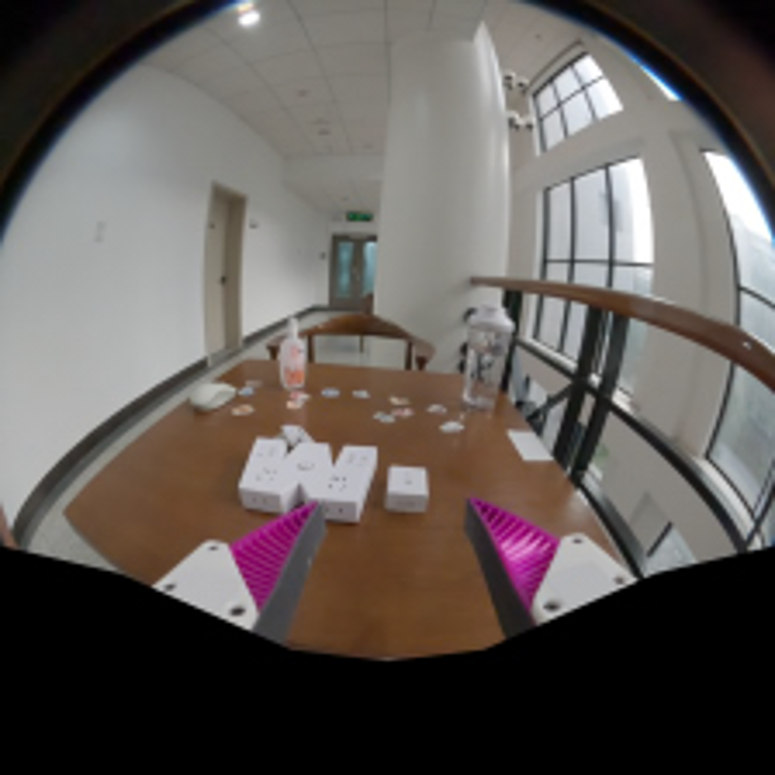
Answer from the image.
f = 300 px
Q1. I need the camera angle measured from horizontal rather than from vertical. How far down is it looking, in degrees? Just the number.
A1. 21

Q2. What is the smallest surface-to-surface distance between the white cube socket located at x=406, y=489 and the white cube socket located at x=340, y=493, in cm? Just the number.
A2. 1.4

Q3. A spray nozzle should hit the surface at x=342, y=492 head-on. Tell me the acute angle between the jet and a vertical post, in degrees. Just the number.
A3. 3

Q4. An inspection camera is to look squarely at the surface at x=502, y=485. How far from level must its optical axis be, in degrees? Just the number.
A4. 90

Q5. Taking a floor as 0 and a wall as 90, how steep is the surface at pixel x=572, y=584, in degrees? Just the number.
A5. 20

